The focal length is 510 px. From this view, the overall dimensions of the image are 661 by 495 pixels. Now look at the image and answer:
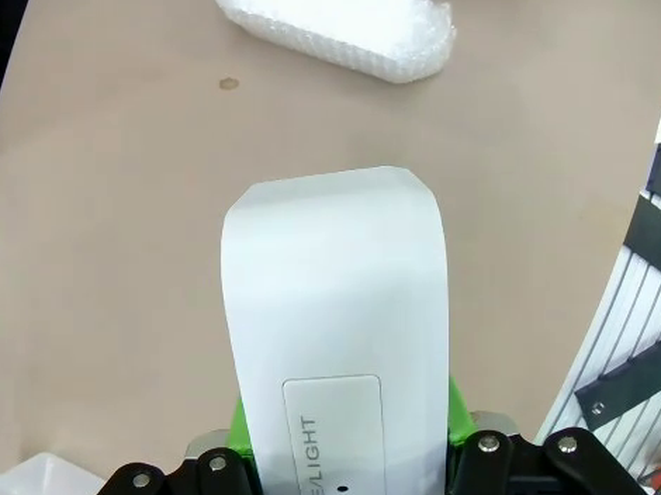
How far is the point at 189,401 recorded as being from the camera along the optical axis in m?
0.447

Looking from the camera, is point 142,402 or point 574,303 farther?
point 142,402

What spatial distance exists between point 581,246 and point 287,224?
1.192ft

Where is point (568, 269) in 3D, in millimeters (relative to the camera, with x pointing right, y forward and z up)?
(201, 397, -18)

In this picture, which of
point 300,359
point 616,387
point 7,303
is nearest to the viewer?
point 300,359

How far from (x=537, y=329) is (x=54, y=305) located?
449mm

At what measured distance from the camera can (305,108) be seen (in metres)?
0.397

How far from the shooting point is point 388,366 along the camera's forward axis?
0.105 m

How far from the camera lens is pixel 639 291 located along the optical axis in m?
0.534

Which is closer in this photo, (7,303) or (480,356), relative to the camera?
(480,356)

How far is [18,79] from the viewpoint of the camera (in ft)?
1.364

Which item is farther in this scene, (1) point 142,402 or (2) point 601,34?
(1) point 142,402

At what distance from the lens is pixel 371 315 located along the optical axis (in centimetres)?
10.1

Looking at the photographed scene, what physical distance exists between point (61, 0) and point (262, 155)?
0.259 m

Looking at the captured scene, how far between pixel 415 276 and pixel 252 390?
4.3cm

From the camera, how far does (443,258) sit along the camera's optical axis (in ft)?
0.331

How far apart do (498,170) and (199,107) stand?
0.251m

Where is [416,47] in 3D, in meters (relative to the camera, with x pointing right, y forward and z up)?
(0.056, 0.309, 0.129)

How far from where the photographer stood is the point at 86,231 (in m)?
0.431

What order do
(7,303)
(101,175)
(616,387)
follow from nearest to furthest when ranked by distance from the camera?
(101,175), (7,303), (616,387)

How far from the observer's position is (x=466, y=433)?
0.376 ft

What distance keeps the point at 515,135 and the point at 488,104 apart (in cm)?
3.3

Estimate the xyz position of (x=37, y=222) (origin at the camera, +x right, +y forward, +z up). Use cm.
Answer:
(-28.2, 43.5, 2.4)
